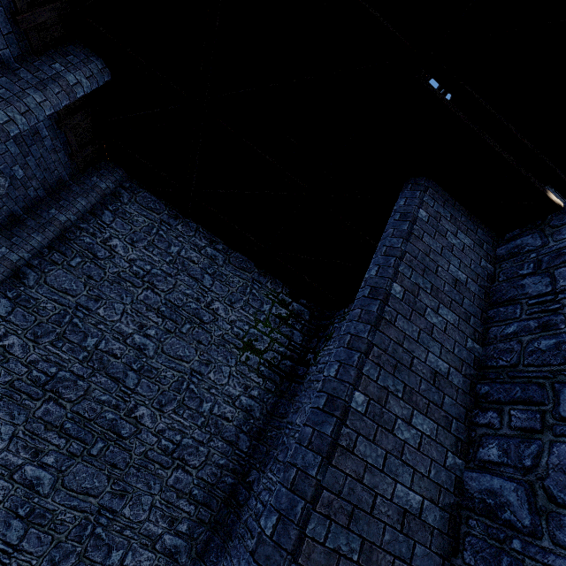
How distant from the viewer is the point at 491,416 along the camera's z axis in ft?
10.8

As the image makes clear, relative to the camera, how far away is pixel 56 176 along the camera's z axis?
767 cm

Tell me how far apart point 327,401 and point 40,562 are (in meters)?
7.75

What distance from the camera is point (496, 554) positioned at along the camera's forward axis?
2533 mm

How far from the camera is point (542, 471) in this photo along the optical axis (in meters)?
2.60

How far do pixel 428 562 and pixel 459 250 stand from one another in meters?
3.85

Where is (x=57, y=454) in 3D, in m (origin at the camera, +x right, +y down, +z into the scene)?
(-5.19, 3.94, 6.52)

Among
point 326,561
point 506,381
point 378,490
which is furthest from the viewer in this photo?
point 506,381

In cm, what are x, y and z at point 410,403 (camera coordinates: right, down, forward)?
(144, 136, 319)

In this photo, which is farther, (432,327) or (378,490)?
(432,327)

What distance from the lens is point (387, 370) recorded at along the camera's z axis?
3.22 m

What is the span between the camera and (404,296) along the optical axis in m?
3.67

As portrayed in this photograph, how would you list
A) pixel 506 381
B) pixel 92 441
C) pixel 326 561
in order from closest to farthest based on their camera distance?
pixel 326 561, pixel 506 381, pixel 92 441

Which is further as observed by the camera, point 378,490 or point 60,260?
point 60,260

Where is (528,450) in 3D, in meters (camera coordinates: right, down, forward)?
(2.42, 1.65, 2.79)

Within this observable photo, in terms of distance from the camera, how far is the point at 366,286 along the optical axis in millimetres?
3750

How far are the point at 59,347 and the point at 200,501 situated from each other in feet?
17.5

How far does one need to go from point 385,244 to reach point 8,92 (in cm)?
695

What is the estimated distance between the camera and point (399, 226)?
4.25 metres

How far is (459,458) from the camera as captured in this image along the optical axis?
3207 millimetres

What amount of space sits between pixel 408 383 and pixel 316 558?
1867 mm

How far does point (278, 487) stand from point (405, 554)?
1.32 meters

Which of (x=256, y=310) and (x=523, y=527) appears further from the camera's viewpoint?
(x=256, y=310)
